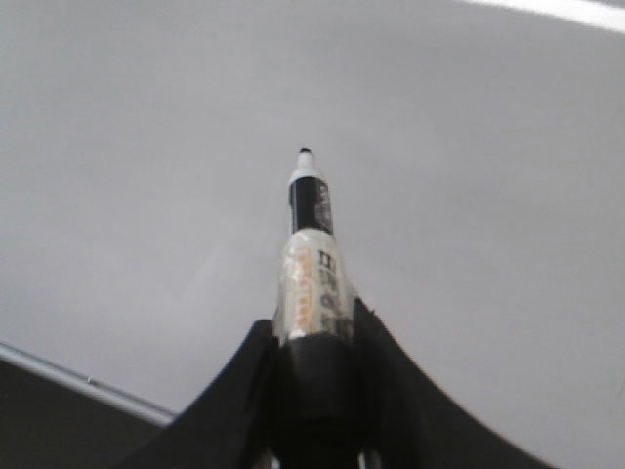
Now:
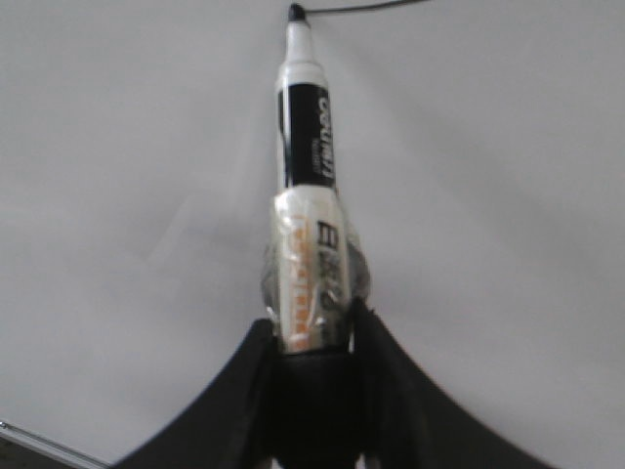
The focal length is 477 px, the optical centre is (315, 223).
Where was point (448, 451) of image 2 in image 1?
on the gripper
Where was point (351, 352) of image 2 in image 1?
on the gripper
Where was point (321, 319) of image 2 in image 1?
moved
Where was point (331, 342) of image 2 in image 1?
on the gripper
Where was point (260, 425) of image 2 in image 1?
on the gripper
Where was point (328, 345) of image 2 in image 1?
on the gripper
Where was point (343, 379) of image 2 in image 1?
on the gripper
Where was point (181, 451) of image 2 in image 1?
on the gripper
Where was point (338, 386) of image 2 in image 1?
on the gripper
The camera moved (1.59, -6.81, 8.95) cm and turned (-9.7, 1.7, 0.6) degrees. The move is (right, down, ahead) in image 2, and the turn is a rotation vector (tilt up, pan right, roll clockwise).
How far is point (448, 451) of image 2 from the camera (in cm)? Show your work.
Match in image 1: it moves with the camera, so can't triangulate
Depth ≈ 6.3 cm
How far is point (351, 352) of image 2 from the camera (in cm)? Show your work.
Match in image 1: it moves with the camera, so can't triangulate
Depth ≈ 10.0 cm
